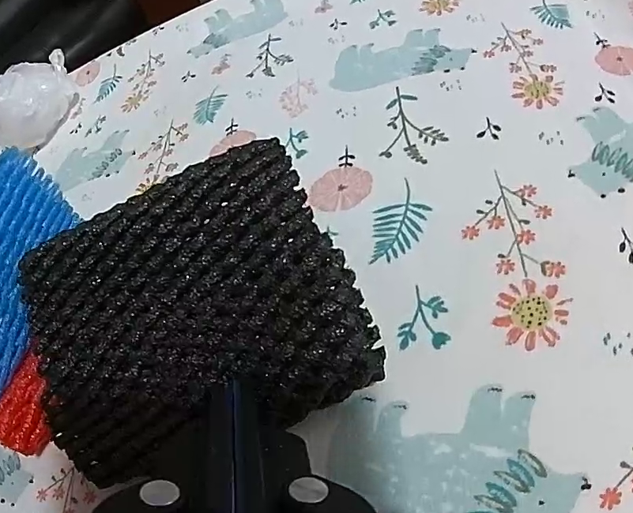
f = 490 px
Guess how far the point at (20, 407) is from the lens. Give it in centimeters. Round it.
13 centimeters

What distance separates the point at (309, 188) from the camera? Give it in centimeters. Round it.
17 centimeters

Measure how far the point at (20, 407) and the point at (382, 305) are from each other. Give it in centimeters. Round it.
12 centimeters

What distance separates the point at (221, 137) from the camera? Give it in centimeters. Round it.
21 centimeters

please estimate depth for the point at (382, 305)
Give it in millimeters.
137 millimeters

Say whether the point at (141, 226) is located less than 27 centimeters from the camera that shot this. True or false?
true

